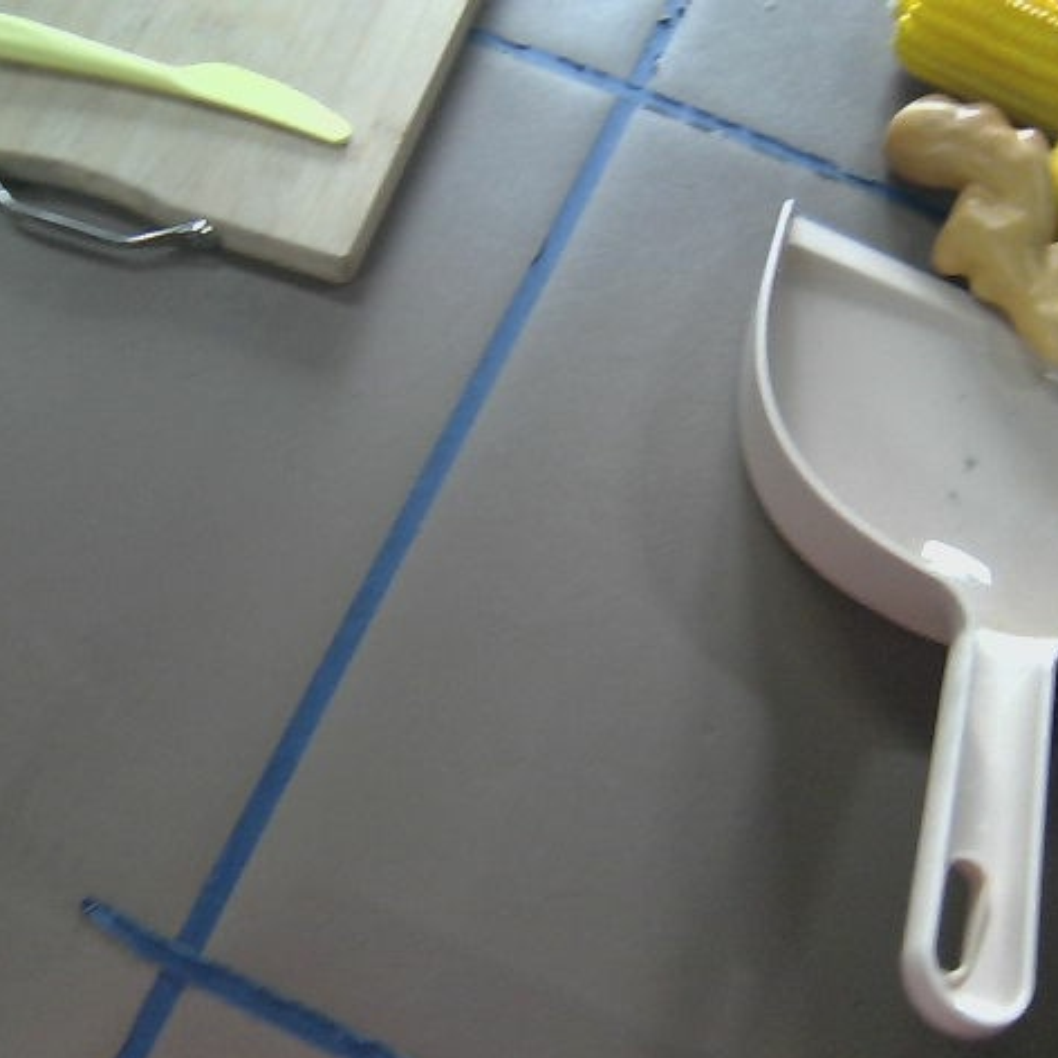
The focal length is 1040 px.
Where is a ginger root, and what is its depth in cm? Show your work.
Pixel: (949, 144)
Opposite edges: (945, 97), (1057, 361)
Apparent size = sqrt((1057 - 945)**2 + (361 - 97)**2) = 287 px
Actual size ~ 12.5 cm
Depth = focal length * actual size / apparent size = 1040 * 12.5 / 287 = 45.3 cm
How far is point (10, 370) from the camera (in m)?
0.415
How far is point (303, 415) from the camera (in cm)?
41.5
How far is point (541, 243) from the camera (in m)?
0.450
